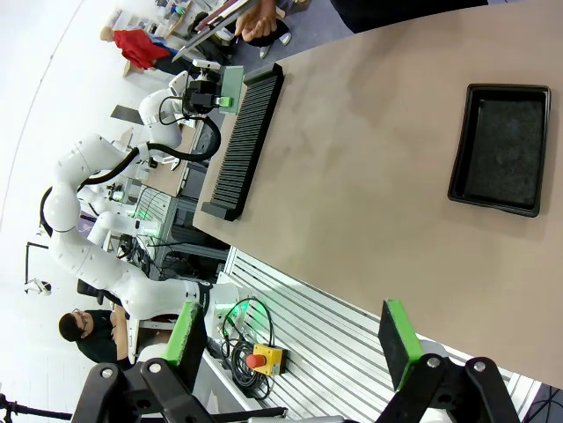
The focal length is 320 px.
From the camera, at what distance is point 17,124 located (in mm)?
3233

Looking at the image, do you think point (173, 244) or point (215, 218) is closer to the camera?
point (215, 218)

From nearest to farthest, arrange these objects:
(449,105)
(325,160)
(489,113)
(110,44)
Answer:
1. (489,113)
2. (449,105)
3. (325,160)
4. (110,44)

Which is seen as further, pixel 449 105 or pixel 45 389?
pixel 45 389

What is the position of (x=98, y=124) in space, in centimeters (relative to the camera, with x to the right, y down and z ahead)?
(-274.3, -138.2, 403.6)

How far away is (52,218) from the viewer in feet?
2.082

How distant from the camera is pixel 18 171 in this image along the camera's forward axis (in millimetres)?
3413

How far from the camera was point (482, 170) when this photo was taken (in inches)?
15.14

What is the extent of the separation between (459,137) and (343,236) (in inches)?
10.70

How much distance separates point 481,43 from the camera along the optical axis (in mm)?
412

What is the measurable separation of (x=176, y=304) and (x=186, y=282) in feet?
0.284

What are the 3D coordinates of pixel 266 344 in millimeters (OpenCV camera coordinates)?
(-47, 374, 886)

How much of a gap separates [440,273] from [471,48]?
39.0 centimetres

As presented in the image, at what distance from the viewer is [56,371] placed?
9.369 ft

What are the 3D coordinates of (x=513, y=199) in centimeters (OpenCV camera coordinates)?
(30.4, -2.4, 34.0)

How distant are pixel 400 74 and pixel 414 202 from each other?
0.266 metres

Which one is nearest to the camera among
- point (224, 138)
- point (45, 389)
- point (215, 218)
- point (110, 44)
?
point (215, 218)

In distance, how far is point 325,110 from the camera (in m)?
0.700

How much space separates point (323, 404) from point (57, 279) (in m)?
4.611

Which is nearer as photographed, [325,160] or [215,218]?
[325,160]

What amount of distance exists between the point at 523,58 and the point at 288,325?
825 millimetres

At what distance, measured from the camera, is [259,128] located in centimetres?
87.8

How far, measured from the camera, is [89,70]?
368.4 centimetres
